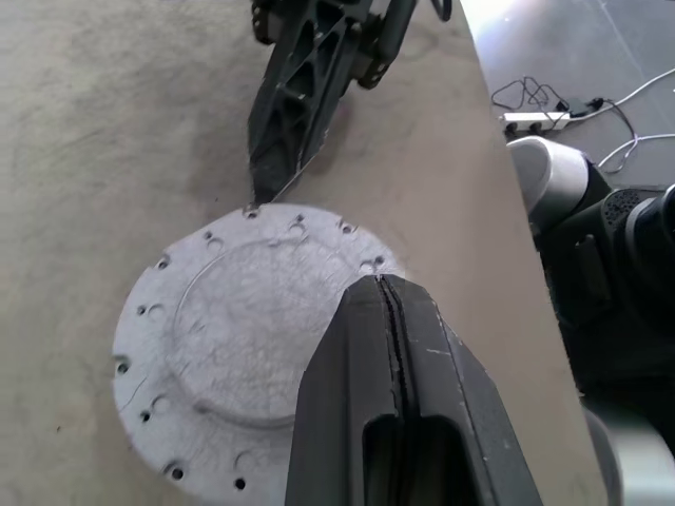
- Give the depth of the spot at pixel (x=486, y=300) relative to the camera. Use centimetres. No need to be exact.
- The spot at pixel (x=486, y=300) sits about 16 centimetres away.
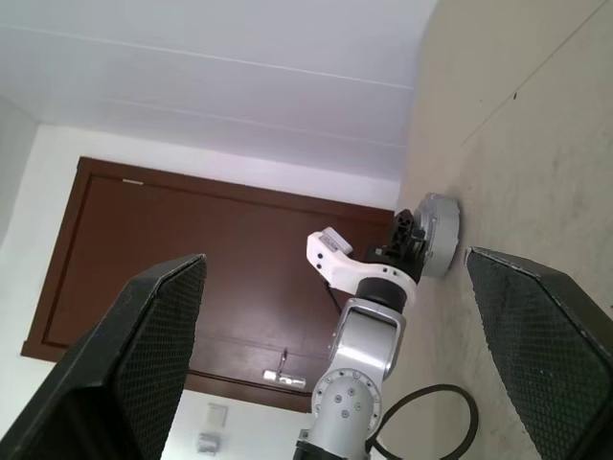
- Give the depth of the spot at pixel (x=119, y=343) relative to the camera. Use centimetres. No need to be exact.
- The spot at pixel (x=119, y=343) sits about 6 centimetres away.
